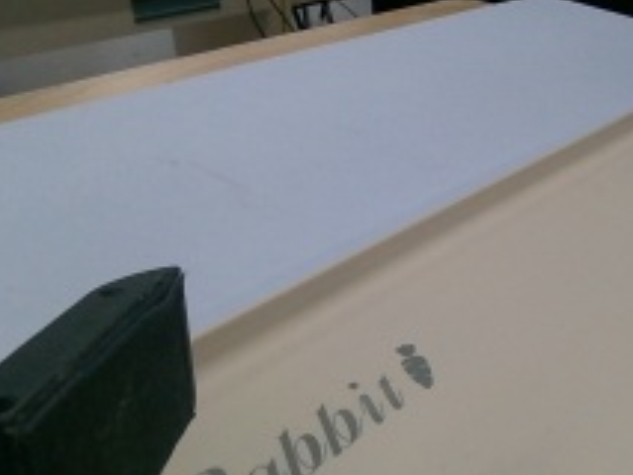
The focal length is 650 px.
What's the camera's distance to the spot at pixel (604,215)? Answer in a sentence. It's 27.2cm away.
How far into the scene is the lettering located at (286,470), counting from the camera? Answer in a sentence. That's 17.3cm.
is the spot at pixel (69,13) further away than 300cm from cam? No
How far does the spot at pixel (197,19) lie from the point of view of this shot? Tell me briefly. 146.8cm, roughly.
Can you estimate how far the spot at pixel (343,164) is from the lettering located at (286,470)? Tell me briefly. ~18.1cm
